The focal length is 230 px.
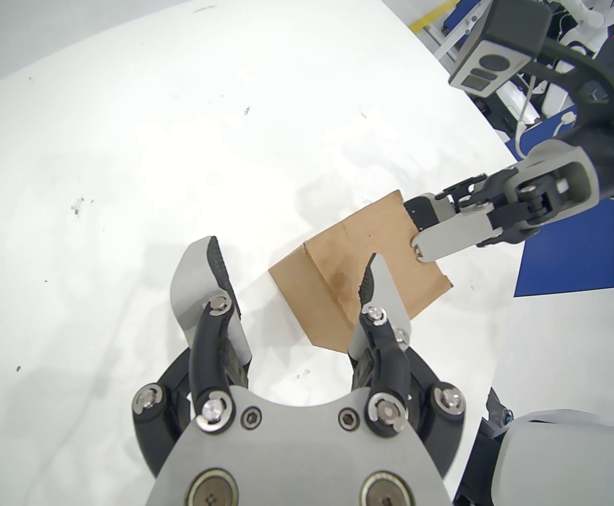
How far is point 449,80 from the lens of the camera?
16.7 cm

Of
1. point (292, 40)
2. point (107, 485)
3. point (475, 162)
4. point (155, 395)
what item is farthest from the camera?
point (475, 162)

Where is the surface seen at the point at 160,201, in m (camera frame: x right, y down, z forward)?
(-0.112, -0.047, 0.183)

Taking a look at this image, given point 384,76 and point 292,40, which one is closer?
point 292,40

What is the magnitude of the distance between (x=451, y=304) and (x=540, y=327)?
2.373m

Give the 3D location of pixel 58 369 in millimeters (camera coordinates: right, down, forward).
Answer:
(-154, 70, 134)

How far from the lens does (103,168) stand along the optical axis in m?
0.171

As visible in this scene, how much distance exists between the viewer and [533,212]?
126 mm

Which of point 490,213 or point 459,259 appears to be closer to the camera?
point 490,213

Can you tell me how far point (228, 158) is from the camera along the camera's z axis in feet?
0.704

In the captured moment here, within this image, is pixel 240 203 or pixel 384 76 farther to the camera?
pixel 384 76

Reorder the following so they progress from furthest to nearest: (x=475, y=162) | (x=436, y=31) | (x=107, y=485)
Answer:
(x=436, y=31)
(x=475, y=162)
(x=107, y=485)

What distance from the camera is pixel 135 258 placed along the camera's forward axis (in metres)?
0.167

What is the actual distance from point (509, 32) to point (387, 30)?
396 millimetres

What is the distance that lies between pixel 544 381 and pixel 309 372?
256.5 cm

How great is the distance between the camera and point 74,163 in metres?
0.164

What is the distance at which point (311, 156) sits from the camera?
0.253 m

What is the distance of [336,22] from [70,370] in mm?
519

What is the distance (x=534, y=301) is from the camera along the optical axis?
177.8 cm

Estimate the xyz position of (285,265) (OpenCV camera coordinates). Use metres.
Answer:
(-0.010, 0.005, 0.168)

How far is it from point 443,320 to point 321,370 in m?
0.175

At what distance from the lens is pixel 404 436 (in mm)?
54

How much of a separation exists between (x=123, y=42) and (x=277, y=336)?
31.3 cm
